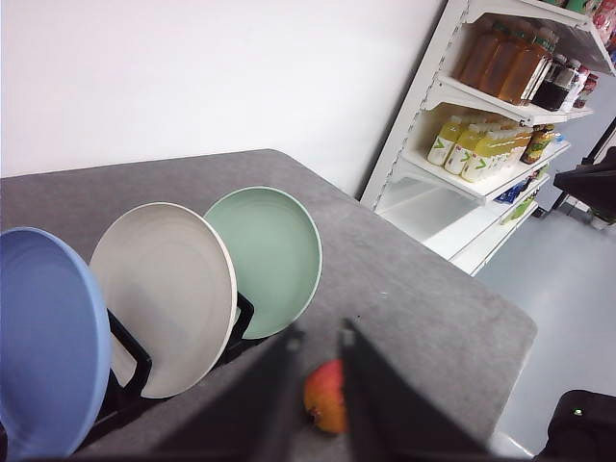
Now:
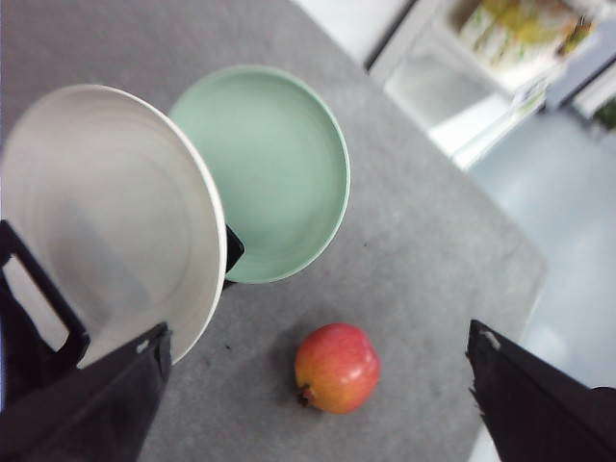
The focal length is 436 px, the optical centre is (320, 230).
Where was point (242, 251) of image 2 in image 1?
[252, 311]
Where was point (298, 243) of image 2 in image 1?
[294, 301]
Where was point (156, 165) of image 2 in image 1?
[189, 246]
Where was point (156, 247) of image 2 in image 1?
[191, 302]
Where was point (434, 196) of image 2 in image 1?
[417, 277]
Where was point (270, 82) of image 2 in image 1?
[262, 195]
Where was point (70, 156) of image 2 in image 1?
[133, 254]
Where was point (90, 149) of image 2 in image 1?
[146, 247]
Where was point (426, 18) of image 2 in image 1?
[398, 153]
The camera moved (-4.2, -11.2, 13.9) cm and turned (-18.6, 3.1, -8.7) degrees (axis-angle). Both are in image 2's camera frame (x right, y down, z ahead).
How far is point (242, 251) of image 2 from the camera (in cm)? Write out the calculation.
In image 1: (252, 311)
Lens distortion: small
With the camera's turn undone = (252, 311) rotated by (18.6, -3.1, 8.7) degrees = (227, 156)
Shift in y = 156 − 251 = -95 px
Pixels from centre = 156 − 230 = -74 px
Depth = (focal length × move down − pixels from centre × move ahead) / shift = (436 × (-11.2) − (-74) × 13.9) / (-95) = (-4883.2 − (-1028.6)) / (-95) = -3854.6 / (-95) = 40.6 cm
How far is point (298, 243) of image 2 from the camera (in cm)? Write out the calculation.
In image 1: (294, 301)
Lens distortion: small
With the camera's turn undone = (294, 301) rotated by (18.6, -3.1, 8.7) degrees = (270, 152)
Shift in y = 152 − 243 = -91 px
Pixels from centre = 152 − 230 = -78 px
Depth = (focal length × move down − pixels from centre × move ahead) / shift = (436 × (-11.2) − (-78) × 13.9) / (-91) = (-4883.2 − (-1084.2)) / (-91) = -3799 / (-91) = 41.7 cm
